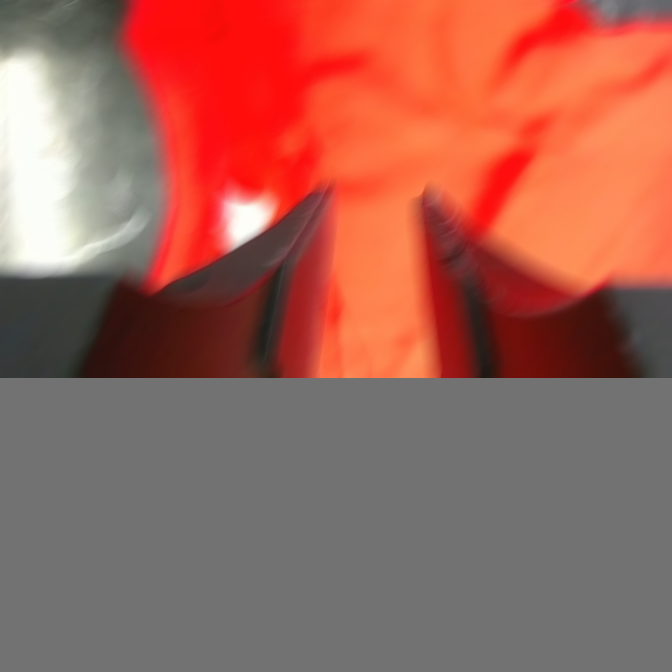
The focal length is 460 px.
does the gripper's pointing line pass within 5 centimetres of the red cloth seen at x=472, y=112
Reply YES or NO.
NO.
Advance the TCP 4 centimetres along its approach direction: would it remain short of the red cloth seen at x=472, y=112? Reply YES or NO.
YES.
